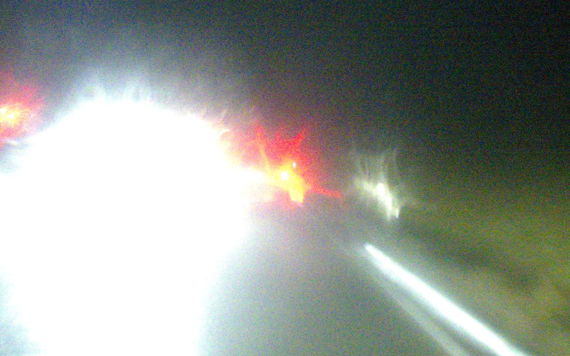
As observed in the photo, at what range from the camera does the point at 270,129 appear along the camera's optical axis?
26.7 metres

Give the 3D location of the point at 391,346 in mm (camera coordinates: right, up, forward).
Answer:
(838, -1327, 10135)

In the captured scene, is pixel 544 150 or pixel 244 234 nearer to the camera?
pixel 544 150

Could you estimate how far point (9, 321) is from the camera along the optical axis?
1156cm

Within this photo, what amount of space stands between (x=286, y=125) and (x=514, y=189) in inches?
277

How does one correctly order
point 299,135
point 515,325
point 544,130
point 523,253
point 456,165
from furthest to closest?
point 456,165, point 299,135, point 544,130, point 523,253, point 515,325

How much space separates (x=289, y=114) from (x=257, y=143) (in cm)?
92

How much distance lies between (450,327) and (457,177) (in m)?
17.7

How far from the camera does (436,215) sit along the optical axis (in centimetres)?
2366

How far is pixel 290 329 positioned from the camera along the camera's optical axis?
11106mm

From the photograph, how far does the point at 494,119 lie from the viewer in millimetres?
31986

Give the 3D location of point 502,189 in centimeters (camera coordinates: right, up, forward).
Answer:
(349, -18, 2054)

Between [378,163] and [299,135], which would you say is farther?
[299,135]

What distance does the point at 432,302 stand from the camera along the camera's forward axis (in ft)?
41.9

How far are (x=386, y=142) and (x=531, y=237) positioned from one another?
744 centimetres

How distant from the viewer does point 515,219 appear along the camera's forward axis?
61.4ft

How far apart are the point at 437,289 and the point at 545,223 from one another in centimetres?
436

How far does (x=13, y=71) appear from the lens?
44.0 meters

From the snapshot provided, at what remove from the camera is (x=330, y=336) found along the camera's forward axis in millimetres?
10467

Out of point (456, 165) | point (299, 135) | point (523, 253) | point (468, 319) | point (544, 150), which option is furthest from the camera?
point (456, 165)

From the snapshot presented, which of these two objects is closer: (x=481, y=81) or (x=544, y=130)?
(x=544, y=130)

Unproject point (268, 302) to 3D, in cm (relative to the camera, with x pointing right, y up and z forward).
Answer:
(-17, -124, 1280)

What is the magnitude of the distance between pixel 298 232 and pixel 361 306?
552 inches
